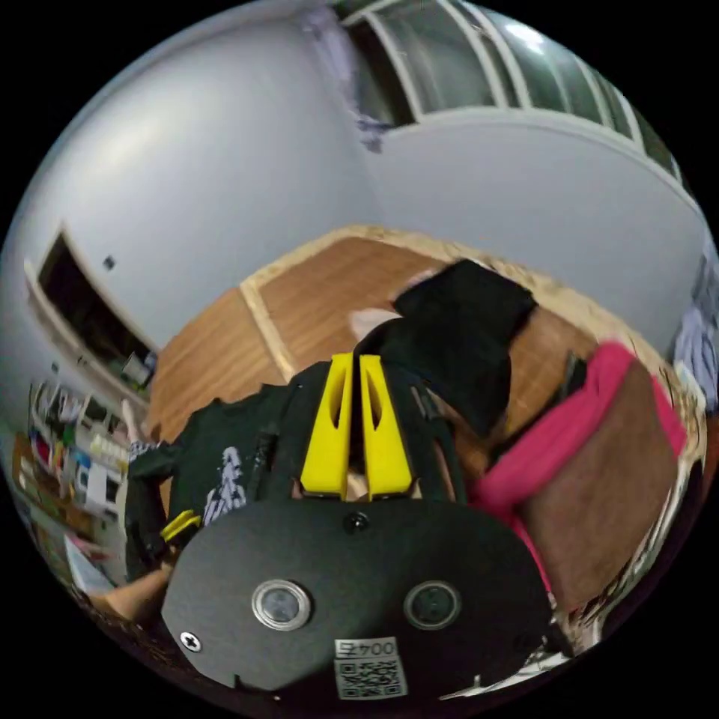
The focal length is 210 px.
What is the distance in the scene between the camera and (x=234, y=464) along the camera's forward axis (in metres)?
0.47

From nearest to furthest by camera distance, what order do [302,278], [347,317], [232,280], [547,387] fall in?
1. [547,387]
2. [347,317]
3. [302,278]
4. [232,280]

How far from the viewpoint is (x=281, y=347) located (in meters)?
0.70

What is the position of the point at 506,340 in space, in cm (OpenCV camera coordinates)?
(32.2, -5.3, 40.0)

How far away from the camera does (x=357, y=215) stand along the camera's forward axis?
51.92 inches

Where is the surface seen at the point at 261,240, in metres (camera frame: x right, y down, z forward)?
(-0.691, -0.851, 1.192)

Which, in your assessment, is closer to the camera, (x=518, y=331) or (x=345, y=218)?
(x=518, y=331)

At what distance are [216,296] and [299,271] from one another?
77.8 centimetres

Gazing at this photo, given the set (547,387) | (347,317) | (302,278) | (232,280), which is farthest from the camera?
(232,280)

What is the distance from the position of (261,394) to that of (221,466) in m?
0.25

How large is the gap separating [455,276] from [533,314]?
257 mm

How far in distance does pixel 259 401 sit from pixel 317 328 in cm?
30.6

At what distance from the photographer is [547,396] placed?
13.71 inches

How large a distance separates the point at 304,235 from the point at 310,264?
1.486 ft

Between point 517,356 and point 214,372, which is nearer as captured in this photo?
point 517,356

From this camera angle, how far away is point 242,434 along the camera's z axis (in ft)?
1.72

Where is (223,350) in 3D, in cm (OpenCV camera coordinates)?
(-62.7, -6.4, 82.2)

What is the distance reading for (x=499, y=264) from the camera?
646 millimetres

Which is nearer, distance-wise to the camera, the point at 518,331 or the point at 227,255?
the point at 518,331

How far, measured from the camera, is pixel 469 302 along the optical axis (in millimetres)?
466

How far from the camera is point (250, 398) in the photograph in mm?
594

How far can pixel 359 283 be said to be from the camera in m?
0.79

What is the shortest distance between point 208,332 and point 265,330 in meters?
0.52
